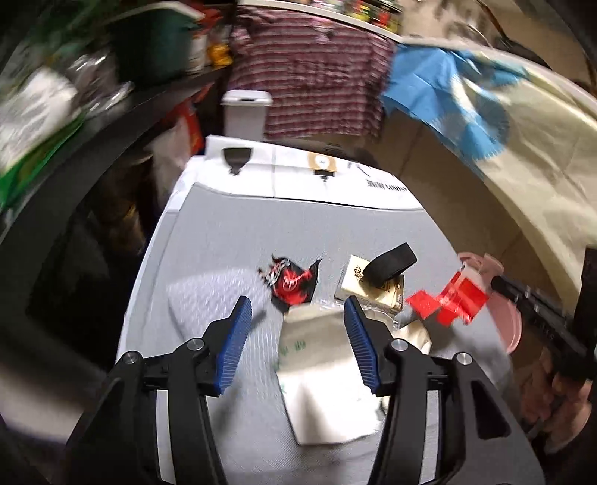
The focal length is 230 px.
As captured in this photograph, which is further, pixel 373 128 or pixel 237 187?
pixel 373 128

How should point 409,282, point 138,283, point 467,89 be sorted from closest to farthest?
point 138,283 < point 409,282 < point 467,89

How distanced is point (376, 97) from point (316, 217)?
3.239ft

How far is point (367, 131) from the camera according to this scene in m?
1.087

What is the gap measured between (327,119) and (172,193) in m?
0.990

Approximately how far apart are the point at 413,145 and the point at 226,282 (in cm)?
97.1

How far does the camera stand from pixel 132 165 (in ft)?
1.132

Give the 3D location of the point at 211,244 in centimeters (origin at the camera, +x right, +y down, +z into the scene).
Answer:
(-10.2, 0.2, 25.3)

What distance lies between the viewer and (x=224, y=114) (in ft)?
2.563

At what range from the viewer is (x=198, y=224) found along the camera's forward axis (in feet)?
0.866

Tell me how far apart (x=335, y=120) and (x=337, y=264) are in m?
1.029

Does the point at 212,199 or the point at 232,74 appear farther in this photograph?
the point at 232,74

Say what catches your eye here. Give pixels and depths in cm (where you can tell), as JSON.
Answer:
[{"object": "black-and-red wrapper", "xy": [290, 283], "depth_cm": 22.2}, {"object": "grey table cover", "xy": [298, 224], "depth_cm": 32.0}, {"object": "red wrapper", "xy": [447, 302], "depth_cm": 18.7}, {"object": "cream paper bag", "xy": [325, 358], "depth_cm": 17.6}, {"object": "black band", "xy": [391, 265]}, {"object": "gold box", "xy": [357, 287], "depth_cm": 23.2}]

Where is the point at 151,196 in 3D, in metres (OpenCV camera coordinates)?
(-0.347, -0.109, 0.453)

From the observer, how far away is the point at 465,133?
494mm

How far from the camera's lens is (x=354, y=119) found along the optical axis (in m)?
1.034

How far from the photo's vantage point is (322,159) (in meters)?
0.427

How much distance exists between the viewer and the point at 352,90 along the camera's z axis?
3.084 feet
